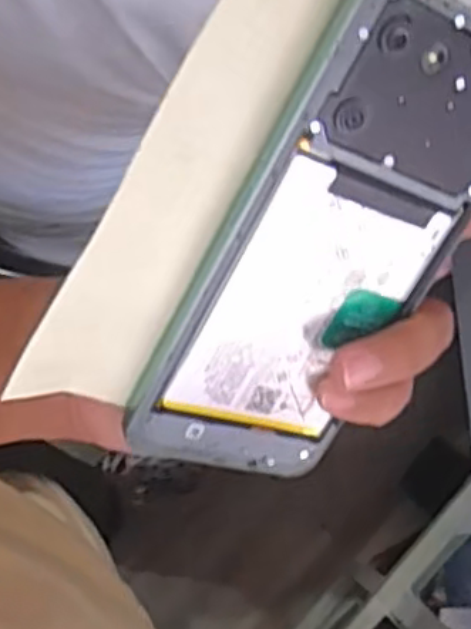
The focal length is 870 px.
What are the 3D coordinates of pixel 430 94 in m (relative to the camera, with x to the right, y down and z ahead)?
(0.056, -0.063, 0.242)

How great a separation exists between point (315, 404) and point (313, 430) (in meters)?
0.01

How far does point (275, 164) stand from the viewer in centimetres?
24.1

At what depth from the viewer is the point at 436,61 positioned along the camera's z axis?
23.7 centimetres

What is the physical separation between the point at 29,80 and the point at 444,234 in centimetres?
31.7

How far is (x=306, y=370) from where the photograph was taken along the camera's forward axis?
0.29 meters

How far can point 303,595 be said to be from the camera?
1303mm

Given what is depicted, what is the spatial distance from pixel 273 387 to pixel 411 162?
0.09 metres

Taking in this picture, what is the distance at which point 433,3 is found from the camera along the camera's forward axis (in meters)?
0.23

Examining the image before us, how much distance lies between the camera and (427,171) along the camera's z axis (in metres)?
0.26

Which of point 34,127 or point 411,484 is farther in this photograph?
point 411,484

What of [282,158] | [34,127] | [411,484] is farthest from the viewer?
[411,484]

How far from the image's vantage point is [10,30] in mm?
472

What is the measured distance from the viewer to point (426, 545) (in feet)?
3.32

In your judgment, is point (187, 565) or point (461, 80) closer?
point (461, 80)

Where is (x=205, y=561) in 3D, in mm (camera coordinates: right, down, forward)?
(-45, 387, 1376)

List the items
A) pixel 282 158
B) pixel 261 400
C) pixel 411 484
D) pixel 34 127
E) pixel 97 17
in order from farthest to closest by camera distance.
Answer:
1. pixel 411 484
2. pixel 34 127
3. pixel 97 17
4. pixel 261 400
5. pixel 282 158

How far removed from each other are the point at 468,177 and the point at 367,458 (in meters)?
1.08

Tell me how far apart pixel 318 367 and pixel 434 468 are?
1001 millimetres

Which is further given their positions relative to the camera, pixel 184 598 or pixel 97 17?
pixel 184 598

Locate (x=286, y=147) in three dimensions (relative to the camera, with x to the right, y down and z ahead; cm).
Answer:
(1.4, -4.6, 23.8)

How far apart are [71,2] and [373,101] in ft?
0.84

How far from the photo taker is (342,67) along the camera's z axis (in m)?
0.23
